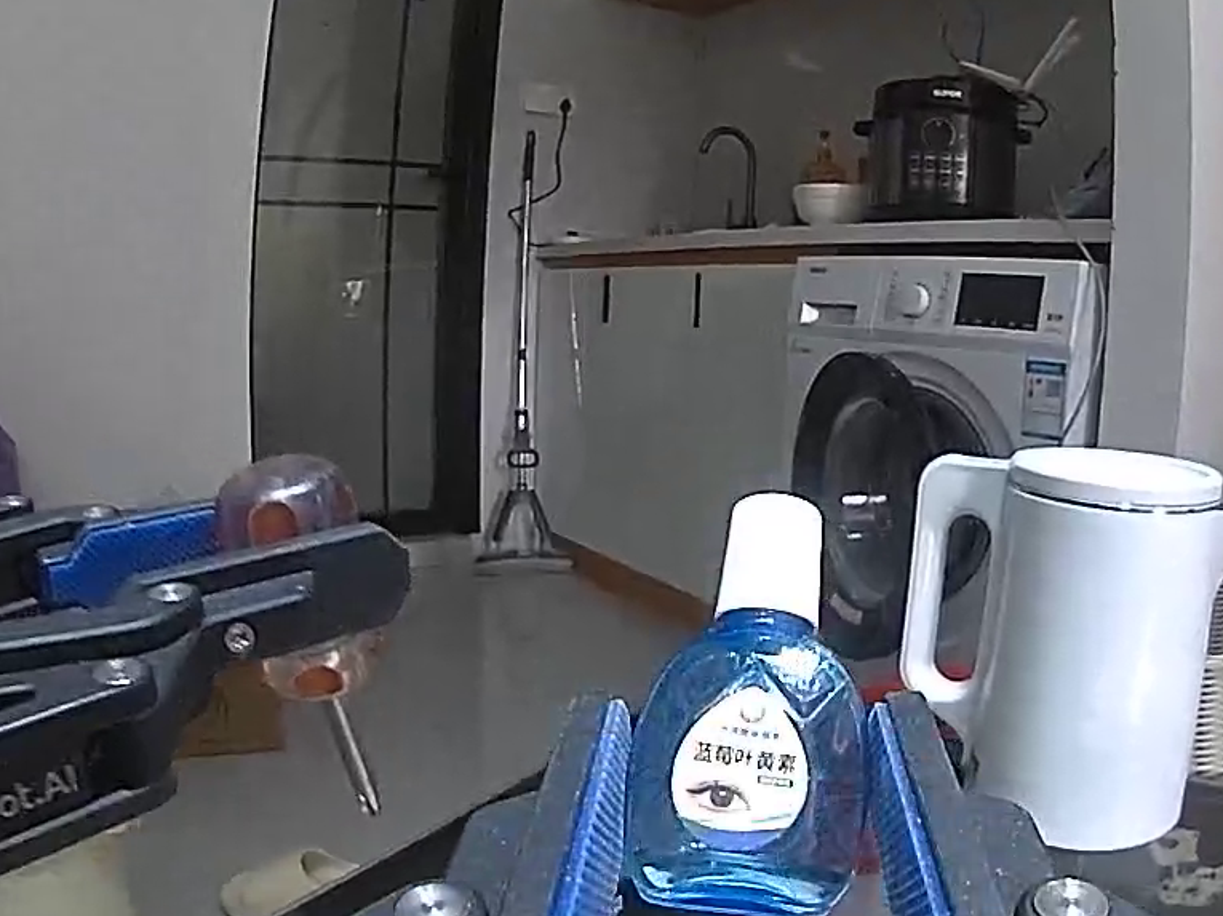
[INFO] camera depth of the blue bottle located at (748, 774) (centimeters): 11.1
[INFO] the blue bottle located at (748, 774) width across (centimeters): 2.6
